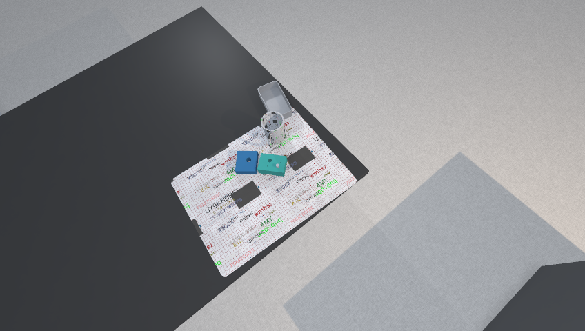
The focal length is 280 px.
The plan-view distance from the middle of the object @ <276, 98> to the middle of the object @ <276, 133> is 15 cm.
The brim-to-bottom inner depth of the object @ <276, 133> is 10 cm.
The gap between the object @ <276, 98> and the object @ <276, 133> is 3 cm.
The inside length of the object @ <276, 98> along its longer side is 16 cm.
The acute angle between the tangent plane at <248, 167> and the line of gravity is 89°.
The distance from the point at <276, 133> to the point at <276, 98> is 23 cm.
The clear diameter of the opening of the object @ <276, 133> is 7 cm.
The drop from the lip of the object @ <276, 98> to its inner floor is 3 cm.
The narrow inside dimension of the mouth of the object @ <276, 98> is 8 cm.
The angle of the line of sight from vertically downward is 25°.
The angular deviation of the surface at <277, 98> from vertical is 90°.
